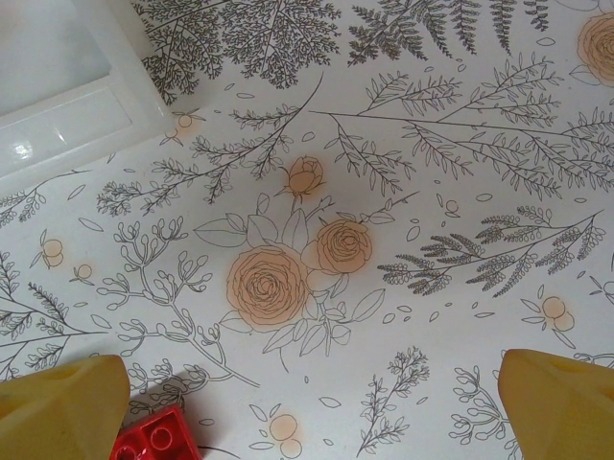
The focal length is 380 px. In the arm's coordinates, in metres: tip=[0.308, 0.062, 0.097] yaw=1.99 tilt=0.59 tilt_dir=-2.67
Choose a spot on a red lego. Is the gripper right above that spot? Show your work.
Red lego: at (160, 436)
Going straight down, the gripper lands at: (319, 333)
Gap right in the image ≈ -0.065 m
Gap up in the image ≈ -0.039 m
Image right, in the arm's axes = (cos(yaw), sin(yaw)) = (cos(1.99), sin(1.99)) = (-0.407, 0.913)
Image up, in the arm's axes = (-sin(yaw), cos(yaw)) = (-0.913, -0.407)
Move = gap right × image right + gap up × image up = -0.065 × (-0.407, 0.913) + (-0.039) × (-0.913, -0.407) = (0.062, -0.043) m
Target = tip + move = (0.308, 0.062) + (0.062, -0.043) = (0.370, 0.019) m
Length of the move = √(0.062² + (-0.043)²) = 0.075 m
Lined up (within 0.02 m)? 0.075 ≥ 0.02, so no
